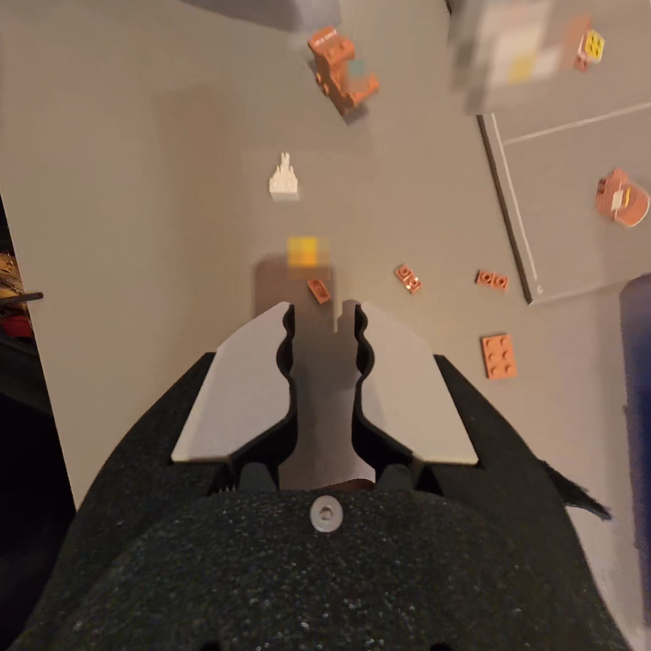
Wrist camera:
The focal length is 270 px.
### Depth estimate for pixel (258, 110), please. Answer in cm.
~16.8 cm

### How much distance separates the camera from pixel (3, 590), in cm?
~16.0 cm

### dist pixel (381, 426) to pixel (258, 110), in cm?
~19.4 cm

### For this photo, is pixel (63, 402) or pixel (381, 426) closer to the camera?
pixel (381, 426)

